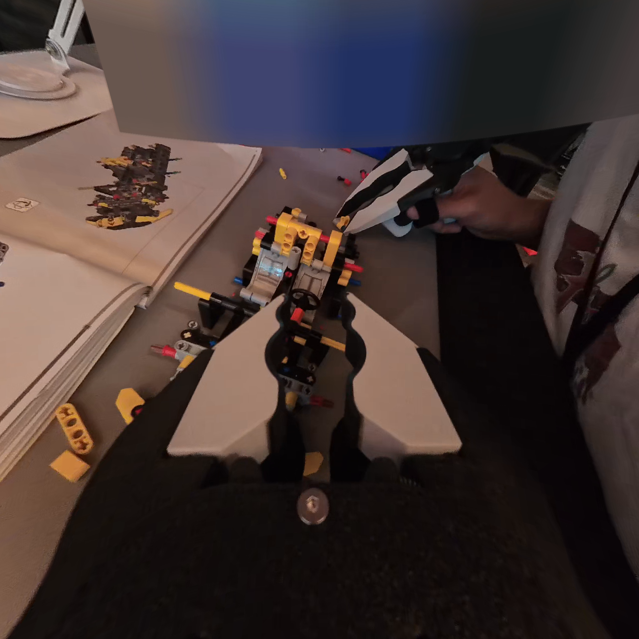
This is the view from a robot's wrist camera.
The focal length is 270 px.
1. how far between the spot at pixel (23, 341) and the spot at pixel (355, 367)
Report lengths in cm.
18.8 centimeters
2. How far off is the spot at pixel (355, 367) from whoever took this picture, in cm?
10.9 centimeters
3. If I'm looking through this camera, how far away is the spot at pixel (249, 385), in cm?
7.9 centimeters
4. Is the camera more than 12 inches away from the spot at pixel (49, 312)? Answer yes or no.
No
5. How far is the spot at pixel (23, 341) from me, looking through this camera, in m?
0.152 meters
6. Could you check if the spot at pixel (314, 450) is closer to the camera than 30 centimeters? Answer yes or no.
Yes
